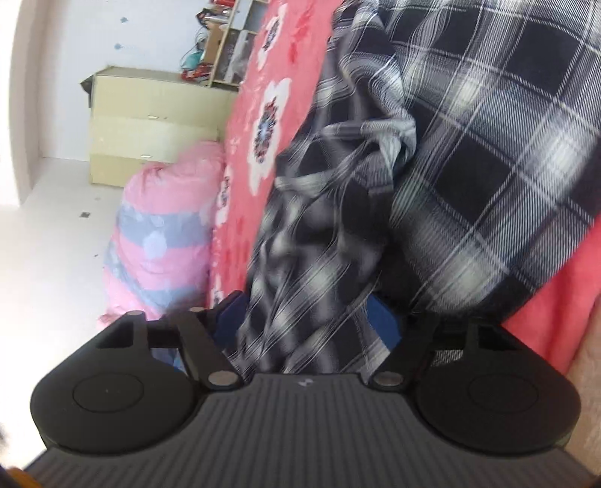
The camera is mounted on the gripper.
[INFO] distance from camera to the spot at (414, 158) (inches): 5.3
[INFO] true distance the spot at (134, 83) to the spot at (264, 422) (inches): 97.9
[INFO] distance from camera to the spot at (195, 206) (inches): 40.7
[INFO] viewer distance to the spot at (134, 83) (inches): 65.6
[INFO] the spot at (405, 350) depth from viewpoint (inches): 2.8
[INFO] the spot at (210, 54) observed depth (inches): 70.5
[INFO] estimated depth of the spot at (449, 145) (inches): 4.5
